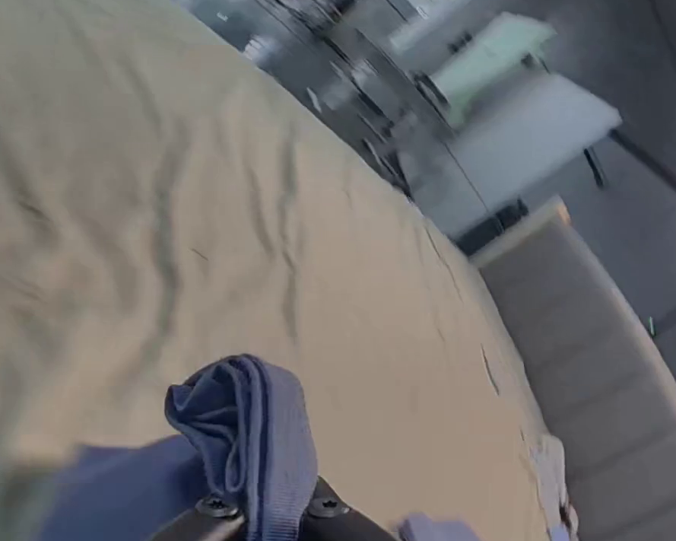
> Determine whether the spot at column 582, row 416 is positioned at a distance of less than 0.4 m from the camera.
No.
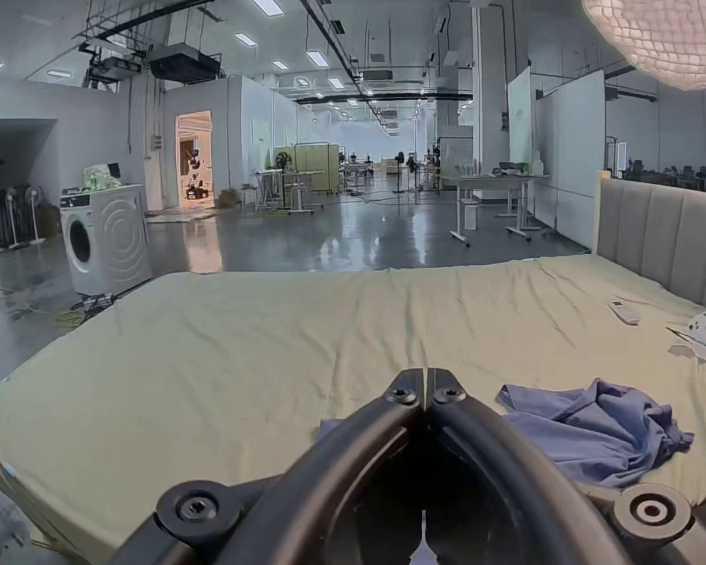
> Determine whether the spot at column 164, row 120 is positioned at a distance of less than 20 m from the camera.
Yes.
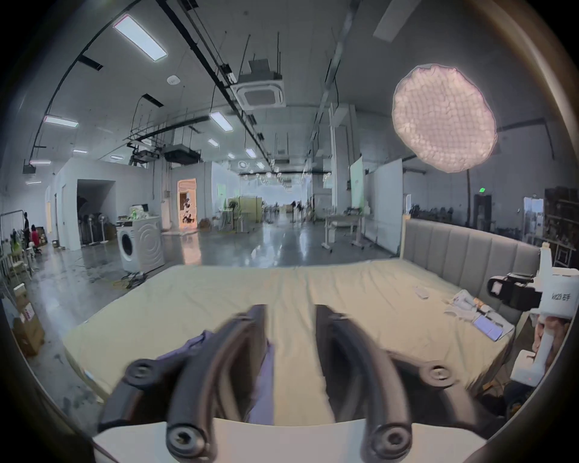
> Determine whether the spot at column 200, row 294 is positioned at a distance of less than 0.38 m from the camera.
No.
